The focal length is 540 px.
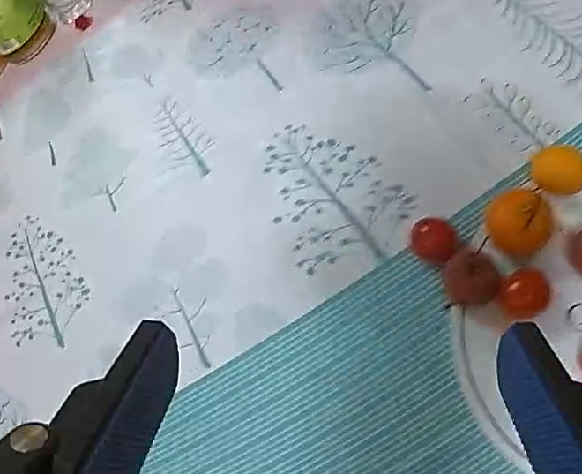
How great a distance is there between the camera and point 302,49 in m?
0.412

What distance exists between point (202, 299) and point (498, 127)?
22.6cm

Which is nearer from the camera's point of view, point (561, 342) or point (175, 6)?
point (561, 342)

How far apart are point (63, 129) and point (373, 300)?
12.86 inches

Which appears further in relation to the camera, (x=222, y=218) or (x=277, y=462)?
(x=222, y=218)

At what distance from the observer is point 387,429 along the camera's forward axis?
285 millimetres

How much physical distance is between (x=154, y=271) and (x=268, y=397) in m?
0.122

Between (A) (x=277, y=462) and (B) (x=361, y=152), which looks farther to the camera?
(B) (x=361, y=152)

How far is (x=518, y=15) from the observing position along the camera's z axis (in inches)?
14.38

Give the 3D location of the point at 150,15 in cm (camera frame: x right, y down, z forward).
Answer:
(-14.3, -21.6, 49.4)

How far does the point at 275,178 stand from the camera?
371mm

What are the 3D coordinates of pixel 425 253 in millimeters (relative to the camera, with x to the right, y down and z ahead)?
(76, 10, 301)

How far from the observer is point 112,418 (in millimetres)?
86

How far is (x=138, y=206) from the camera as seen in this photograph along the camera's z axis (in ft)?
1.307

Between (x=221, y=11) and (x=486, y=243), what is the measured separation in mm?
315

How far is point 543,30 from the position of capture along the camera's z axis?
35.4 cm

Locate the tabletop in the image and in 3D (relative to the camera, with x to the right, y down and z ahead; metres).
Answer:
[247, 88], at (-0.035, -0.115, 0.413)

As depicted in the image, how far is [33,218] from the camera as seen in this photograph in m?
0.430
